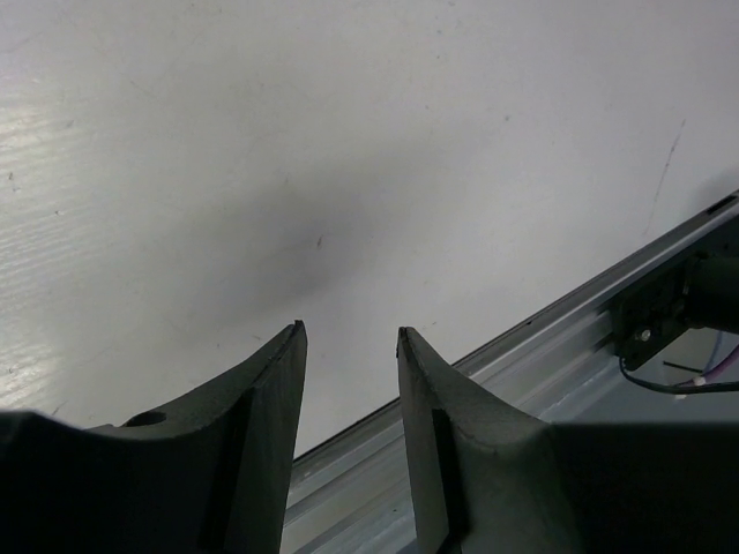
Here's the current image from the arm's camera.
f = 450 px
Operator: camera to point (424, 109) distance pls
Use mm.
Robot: 256 millimetres
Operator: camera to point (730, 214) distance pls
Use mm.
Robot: 415 millimetres
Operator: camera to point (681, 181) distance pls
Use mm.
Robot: 383 millimetres
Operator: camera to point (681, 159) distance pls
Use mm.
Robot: 377 millimetres
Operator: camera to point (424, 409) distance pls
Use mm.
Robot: 87 millimetres
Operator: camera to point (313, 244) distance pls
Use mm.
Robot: 240 millimetres
